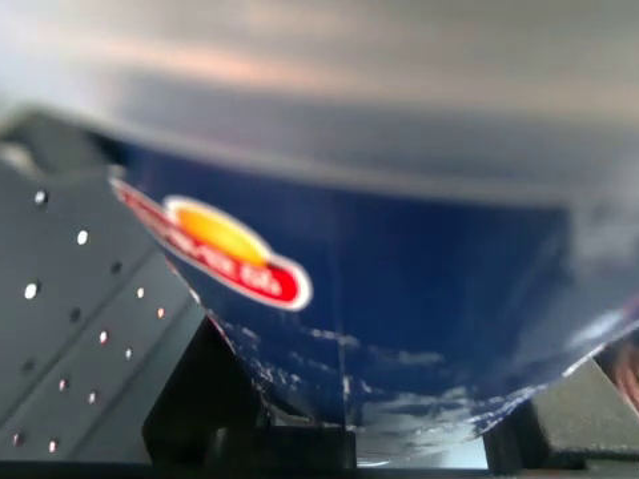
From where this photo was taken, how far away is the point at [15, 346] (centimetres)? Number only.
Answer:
17.0
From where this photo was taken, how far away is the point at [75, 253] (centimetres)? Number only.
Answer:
17.8
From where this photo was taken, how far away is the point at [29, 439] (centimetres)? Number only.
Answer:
19.3
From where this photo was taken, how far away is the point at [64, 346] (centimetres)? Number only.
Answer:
19.1
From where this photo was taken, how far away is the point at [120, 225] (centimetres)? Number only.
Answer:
19.2
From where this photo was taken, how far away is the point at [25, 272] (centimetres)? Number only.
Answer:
16.3
